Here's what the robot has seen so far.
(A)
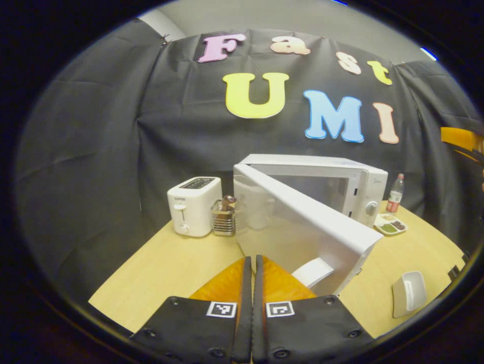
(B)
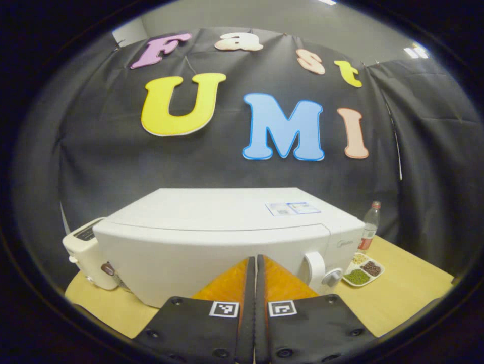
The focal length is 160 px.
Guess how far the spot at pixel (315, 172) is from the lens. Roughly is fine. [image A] About 16 in.
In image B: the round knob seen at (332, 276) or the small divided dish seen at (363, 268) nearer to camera Closer: the round knob
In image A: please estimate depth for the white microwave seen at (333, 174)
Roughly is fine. Somewhere near 15 in.
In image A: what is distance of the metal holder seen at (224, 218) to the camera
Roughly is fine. I'd estimate 21 in.
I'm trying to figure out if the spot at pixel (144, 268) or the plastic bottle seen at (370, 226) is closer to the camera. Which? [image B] the spot at pixel (144, 268)
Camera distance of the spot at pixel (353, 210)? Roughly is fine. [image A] 16 in, roughly.
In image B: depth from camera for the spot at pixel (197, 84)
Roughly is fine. 22 in, roughly.
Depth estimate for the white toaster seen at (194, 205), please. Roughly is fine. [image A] 19 in from the camera.
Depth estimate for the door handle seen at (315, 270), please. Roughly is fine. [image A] Approximately 4 in.
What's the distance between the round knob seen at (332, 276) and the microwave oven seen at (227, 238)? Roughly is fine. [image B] Around 8 in, point to point.
